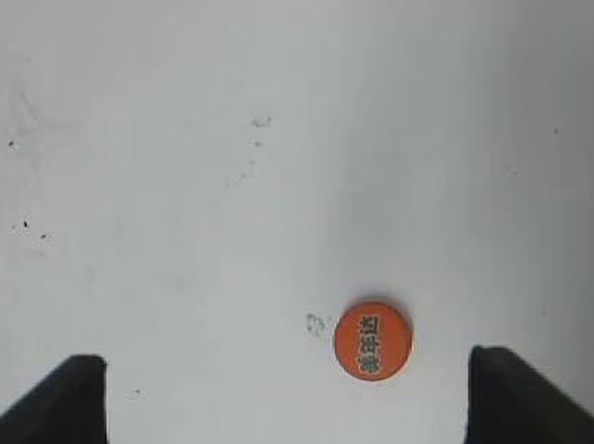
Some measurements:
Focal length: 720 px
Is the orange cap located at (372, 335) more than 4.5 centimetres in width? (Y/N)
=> N.
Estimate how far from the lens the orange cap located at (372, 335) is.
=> About 10.6 inches.
